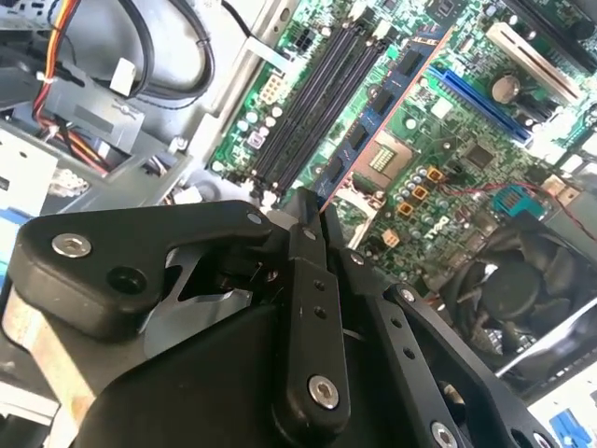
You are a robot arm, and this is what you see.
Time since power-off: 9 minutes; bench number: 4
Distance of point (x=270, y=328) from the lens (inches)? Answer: Approximately 3.2 in.
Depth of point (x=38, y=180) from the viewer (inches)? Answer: Approximately 6.3 in.
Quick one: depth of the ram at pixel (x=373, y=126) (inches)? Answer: Approximately 5.6 in.
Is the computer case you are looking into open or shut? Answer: Open.
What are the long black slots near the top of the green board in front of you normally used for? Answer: They are used to hold memory modules and connect them to the motherboard.
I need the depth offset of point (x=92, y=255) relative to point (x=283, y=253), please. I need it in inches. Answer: Approximately -1.5 in.
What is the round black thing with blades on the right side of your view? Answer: It is a computer cooling fan.
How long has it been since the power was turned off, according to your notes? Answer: 9 minutes.
